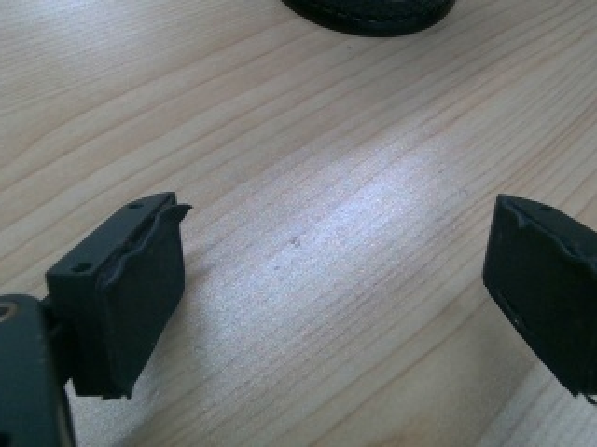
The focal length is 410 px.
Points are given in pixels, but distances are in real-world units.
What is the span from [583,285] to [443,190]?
6.4 centimetres

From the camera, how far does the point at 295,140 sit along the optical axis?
134mm

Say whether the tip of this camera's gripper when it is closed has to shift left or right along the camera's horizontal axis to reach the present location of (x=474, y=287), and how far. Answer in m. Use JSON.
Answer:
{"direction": "right", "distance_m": 0.037}

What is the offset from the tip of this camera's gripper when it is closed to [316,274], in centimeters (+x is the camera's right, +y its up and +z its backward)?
(-0.8, -1.2, -0.2)

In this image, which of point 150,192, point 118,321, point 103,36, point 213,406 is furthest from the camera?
point 103,36

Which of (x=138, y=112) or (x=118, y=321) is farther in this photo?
(x=138, y=112)

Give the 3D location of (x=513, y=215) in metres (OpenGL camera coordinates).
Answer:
(0.046, 0.002, -0.086)

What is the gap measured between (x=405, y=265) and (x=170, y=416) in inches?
2.84

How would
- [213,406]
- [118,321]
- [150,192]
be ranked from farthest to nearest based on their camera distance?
[150,192] → [213,406] → [118,321]

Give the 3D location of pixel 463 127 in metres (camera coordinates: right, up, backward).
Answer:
(0.058, 0.034, -0.141)

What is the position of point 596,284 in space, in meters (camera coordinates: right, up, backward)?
(0.050, -0.010, -0.066)

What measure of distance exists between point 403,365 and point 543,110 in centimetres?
11.1

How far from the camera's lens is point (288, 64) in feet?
0.492

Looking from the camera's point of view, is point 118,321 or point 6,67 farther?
point 6,67

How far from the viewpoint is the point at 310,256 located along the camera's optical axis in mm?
116

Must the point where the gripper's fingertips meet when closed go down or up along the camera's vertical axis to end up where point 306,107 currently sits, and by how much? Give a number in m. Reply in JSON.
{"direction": "up", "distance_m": 0.043}

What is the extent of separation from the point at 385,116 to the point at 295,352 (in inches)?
3.39

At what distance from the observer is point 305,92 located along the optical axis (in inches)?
5.68

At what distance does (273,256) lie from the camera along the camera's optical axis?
0.115 m

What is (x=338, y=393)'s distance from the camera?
99 millimetres

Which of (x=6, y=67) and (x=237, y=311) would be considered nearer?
(x=237, y=311)

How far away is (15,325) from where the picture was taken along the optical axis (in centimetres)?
6.3

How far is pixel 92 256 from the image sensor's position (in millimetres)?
70

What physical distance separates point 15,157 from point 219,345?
86 mm

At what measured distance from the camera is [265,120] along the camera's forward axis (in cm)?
13.7

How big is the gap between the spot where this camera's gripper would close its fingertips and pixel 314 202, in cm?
1.7

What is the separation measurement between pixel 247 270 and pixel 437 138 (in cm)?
7.9
